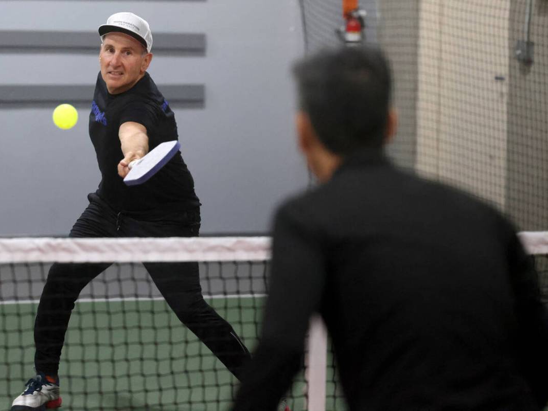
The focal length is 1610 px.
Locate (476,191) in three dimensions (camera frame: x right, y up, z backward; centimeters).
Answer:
(153, 11, -1216)

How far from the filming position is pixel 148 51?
247 inches

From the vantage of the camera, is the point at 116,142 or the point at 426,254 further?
the point at 116,142

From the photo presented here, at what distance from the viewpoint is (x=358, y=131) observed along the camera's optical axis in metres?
2.06

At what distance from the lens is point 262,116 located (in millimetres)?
13094

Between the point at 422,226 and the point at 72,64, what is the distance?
35.2 ft

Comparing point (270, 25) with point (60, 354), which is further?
point (270, 25)

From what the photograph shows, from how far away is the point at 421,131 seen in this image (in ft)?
40.0

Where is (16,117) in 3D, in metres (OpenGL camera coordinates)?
(-2.01, 0.69, -12.54)

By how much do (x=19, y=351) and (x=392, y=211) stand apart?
18.9 ft

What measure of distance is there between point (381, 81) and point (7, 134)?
35.2ft

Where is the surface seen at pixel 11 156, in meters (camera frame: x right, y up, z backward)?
(-2.07, 0.39, -12.63)

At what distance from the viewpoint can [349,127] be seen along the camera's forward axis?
6.73 ft

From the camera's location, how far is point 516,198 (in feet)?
39.2

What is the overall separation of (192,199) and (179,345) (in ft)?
6.39

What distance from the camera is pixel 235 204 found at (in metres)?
13.2

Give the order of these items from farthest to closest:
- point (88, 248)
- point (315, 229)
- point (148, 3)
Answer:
point (148, 3), point (88, 248), point (315, 229)

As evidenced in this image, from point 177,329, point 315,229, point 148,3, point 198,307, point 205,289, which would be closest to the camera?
point 315,229

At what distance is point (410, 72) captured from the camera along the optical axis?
1211 centimetres

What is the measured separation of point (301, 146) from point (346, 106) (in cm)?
15

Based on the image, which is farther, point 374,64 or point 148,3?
point 148,3

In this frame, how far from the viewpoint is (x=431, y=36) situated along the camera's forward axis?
12.0 meters

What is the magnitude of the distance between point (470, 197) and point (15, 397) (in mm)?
4242
